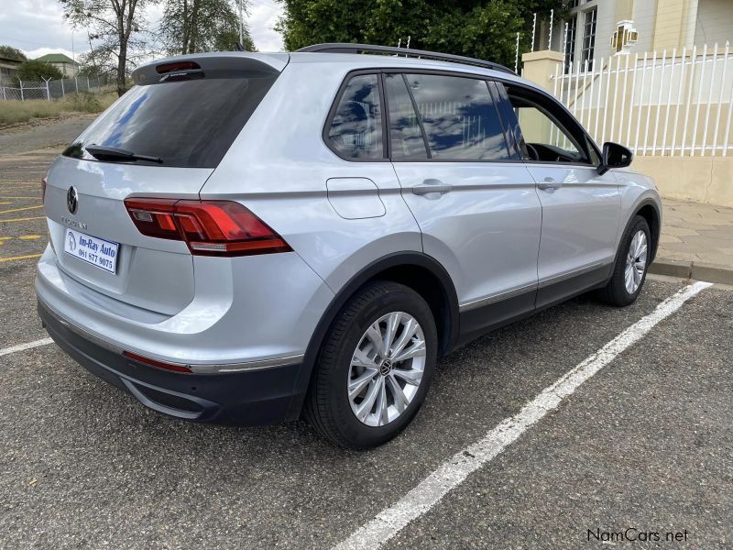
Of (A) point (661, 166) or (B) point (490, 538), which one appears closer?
(B) point (490, 538)

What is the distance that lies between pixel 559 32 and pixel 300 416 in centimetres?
1775

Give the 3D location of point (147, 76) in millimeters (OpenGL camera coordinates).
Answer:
(-1023, 929, -2799)

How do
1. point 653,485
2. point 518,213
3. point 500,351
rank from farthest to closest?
point 500,351, point 518,213, point 653,485

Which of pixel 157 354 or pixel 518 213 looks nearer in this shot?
pixel 157 354

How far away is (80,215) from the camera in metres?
2.48

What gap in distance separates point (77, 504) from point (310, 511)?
90 centimetres

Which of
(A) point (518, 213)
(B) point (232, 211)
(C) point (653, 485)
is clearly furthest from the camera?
(A) point (518, 213)

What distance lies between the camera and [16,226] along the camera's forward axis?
24.5 feet

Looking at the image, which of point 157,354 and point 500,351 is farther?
point 500,351

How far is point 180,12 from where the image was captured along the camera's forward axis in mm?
26750

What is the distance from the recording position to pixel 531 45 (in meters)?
15.2

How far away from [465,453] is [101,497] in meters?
1.54

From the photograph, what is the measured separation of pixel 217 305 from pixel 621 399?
2271mm

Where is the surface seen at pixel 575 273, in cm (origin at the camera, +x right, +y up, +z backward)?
(135, 1, -387)

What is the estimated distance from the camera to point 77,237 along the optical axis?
257cm

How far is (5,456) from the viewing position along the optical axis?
2627 mm

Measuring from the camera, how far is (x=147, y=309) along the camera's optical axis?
88.7 inches

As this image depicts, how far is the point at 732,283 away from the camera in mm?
5500

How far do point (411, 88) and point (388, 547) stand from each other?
2019mm

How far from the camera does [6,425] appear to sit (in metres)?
2.88

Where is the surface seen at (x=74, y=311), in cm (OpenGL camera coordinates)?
(-124, -15, -254)

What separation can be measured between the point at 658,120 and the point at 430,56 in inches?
290
